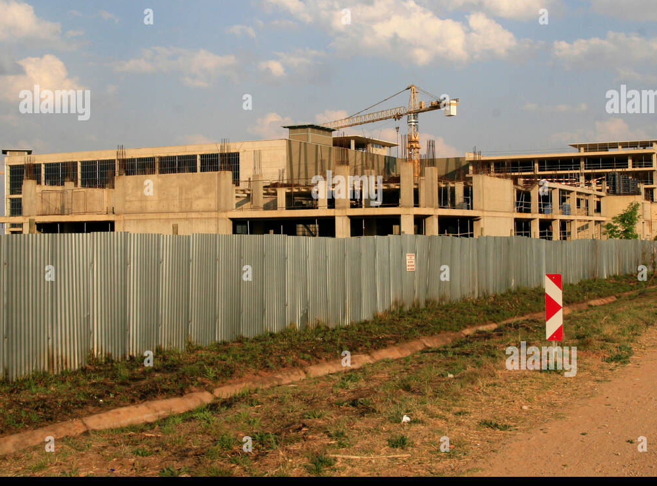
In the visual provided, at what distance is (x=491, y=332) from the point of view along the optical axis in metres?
16.5

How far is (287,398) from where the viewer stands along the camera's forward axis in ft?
32.4

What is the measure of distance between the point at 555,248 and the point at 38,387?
74.4 ft

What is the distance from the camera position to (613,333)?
14.0m

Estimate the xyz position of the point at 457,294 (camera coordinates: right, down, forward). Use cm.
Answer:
(404, 162, 2119)

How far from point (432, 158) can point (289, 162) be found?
1288 cm

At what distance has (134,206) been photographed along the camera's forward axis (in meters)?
46.7

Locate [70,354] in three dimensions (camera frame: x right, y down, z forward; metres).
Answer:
(-3.94, 1.69, 10.55)

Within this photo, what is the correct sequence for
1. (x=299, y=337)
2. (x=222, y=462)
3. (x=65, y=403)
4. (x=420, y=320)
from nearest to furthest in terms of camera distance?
(x=222, y=462) < (x=65, y=403) < (x=299, y=337) < (x=420, y=320)

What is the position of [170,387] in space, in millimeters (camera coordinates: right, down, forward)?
(-2315, 2116, 10147)

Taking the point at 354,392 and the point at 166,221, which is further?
the point at 166,221

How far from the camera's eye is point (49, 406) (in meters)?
8.84

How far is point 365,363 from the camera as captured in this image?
13215mm

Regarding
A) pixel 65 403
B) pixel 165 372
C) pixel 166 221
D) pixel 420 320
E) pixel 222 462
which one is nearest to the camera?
pixel 222 462

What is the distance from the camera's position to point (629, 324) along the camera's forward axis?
605 inches

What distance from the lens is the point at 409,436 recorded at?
7.49 m

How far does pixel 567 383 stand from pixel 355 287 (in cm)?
763

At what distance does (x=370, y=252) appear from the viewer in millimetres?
17621

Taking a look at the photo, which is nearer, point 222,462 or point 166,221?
point 222,462

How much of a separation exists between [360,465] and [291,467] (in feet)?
2.15

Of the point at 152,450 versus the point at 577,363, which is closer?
the point at 152,450

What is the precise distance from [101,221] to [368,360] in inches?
1619
